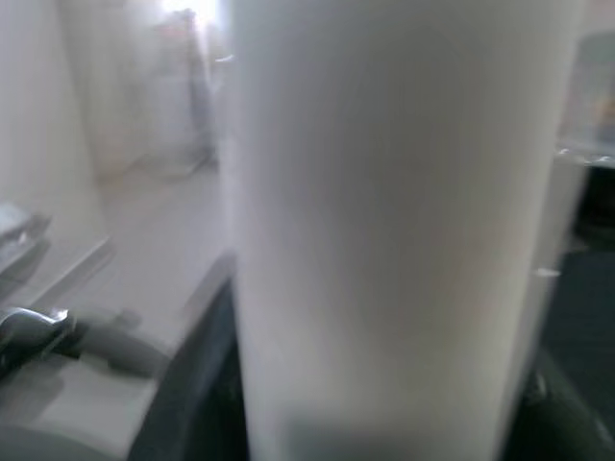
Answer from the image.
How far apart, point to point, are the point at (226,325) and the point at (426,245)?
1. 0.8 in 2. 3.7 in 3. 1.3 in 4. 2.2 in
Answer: 3
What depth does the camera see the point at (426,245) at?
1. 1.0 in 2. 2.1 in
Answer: 2
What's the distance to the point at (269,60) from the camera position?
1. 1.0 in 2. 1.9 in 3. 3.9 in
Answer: 2
